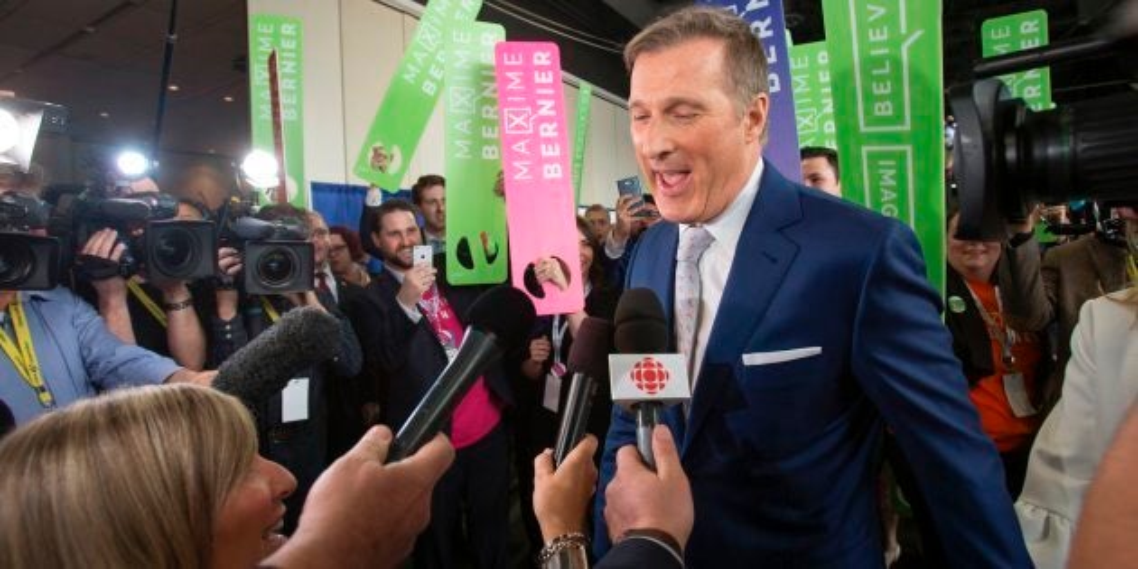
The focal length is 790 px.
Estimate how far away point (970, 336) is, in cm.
180.9
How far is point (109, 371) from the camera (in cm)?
158.1
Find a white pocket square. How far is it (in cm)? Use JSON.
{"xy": [781, 356], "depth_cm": 108.5}
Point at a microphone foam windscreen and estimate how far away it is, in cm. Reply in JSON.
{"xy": [279, 354], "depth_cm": 102.0}
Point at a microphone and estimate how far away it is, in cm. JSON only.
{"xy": [645, 365], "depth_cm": 88.9}
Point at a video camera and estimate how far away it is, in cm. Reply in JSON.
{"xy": [147, 235], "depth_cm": 159.6}
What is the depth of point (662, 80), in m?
1.160
